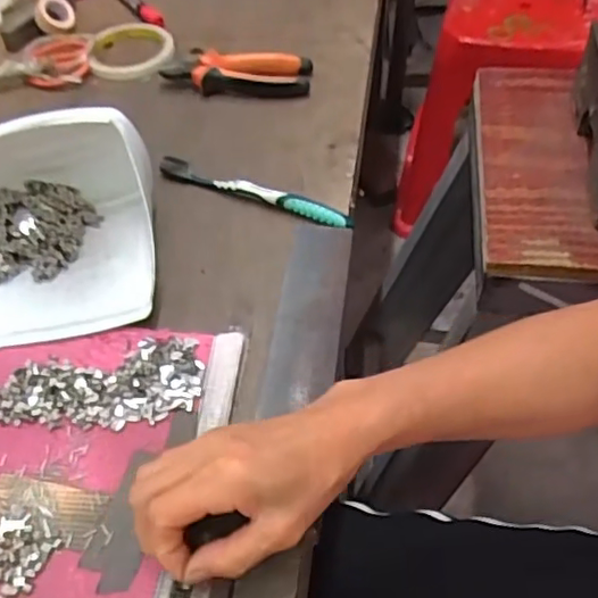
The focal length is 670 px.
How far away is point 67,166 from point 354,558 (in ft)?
1.336

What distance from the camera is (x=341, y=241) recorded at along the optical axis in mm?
542

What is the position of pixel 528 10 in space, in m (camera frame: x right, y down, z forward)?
(0.414, -0.517, 1.277)

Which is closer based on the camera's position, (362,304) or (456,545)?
(456,545)

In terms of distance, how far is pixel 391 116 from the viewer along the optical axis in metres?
1.771

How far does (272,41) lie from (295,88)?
0.112 meters

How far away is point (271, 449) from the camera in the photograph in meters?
0.344

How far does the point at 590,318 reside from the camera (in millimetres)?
411

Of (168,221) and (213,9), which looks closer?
(168,221)

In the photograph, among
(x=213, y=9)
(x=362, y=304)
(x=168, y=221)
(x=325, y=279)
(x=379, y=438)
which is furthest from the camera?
(x=362, y=304)

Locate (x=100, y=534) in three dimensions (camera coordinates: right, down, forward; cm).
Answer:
(-11.8, 14.1, 38.9)

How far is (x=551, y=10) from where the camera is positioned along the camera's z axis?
1.277 metres

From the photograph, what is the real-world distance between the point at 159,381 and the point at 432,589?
0.953ft

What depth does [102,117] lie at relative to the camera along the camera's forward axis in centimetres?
51.7

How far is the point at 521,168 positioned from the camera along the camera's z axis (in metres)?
0.657

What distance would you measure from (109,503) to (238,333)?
147mm

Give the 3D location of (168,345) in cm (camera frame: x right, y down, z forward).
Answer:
(-9.2, 3.4, 47.1)

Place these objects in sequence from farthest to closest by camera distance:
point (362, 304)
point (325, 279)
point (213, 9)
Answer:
point (362, 304), point (213, 9), point (325, 279)

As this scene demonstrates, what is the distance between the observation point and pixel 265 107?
2.221ft

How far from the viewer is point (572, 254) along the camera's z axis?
57.8cm

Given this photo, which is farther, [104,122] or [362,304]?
[362,304]

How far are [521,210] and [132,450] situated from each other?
0.401 metres

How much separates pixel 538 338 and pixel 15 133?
0.400 meters
